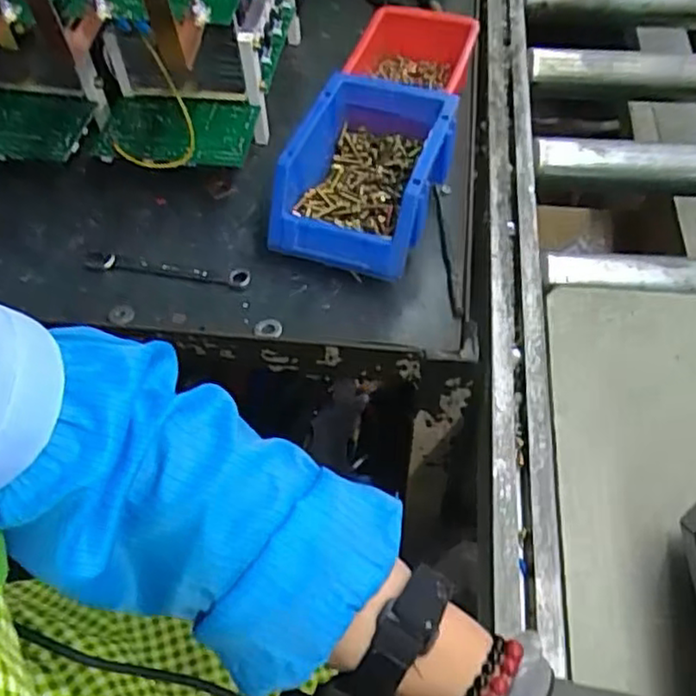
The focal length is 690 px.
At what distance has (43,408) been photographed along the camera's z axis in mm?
276

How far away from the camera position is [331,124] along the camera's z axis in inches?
22.00

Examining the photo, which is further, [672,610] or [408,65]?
[408,65]

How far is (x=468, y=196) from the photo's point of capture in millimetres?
602

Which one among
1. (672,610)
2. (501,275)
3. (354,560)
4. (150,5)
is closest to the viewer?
(354,560)

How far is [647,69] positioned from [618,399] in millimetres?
438

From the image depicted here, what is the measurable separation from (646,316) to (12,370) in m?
0.43

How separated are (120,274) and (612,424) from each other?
38.4cm

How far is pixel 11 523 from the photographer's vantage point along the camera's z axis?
27.5 centimetres

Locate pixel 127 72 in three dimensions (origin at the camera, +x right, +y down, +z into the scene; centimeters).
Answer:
(-18.3, -22.8, 58.5)

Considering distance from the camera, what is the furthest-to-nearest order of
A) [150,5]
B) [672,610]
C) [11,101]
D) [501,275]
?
[11,101] → [501,275] → [150,5] → [672,610]

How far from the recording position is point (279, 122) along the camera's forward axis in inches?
27.03

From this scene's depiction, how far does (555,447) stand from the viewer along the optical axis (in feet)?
1.49

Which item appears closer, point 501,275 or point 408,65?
point 501,275

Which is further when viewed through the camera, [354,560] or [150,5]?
[150,5]

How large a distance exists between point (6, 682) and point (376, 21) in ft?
1.91

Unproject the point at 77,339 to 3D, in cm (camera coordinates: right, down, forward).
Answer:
(-12.1, -0.4, 31.2)

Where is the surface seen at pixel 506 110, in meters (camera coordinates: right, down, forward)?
(0.155, -0.231, 0.675)

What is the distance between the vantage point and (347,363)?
0.50 meters

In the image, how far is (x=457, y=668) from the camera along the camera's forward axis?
305 millimetres

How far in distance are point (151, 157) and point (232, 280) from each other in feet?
0.41

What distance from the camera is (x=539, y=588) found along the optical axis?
0.40 meters

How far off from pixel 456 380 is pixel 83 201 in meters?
0.34
